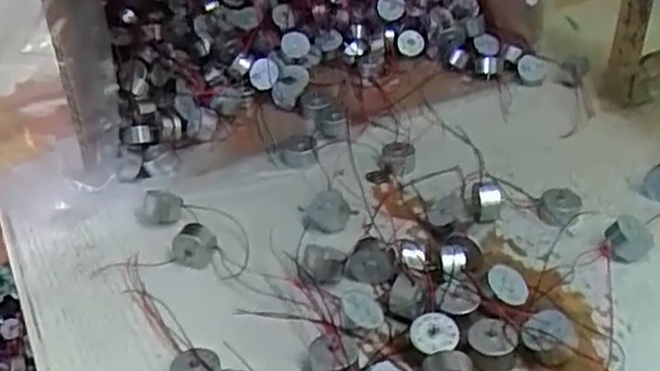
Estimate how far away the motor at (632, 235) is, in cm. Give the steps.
Edges: (617, 217), (645, 255)
Real size ~ 2.6 cm
Size in the image = sqrt((645 - 617)**2 + (255 - 217)**2) = 47 px
Focal length ~ 710 px
Distance = focal length * real size / size in the image = 710 * 2.6 / 47 = 39.3 cm
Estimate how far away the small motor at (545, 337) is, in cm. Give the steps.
Edges: (530, 316), (572, 356)
Real size ~ 2.8 cm
Size in the image = sqrt((572 - 530)**2 + (356 - 316)**2) = 58 px
Distance = focal length * real size / size in the image = 710 * 2.8 / 58 = 34.3 cm
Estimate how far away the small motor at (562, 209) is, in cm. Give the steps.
Edges: (537, 207), (581, 207)
Real size ~ 2.7 cm
Size in the image = 581 - 537 = 44 px
Distance = focal length * real size / size in the image = 710 * 2.7 / 44 = 43.6 cm
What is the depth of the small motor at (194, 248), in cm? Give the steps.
Edges: (194, 222), (194, 269)
Real size ~ 2.7 cm
Size in the image = 269 - 222 = 47 px
Distance = focal length * real size / size in the image = 710 * 2.7 / 47 = 40.8 cm
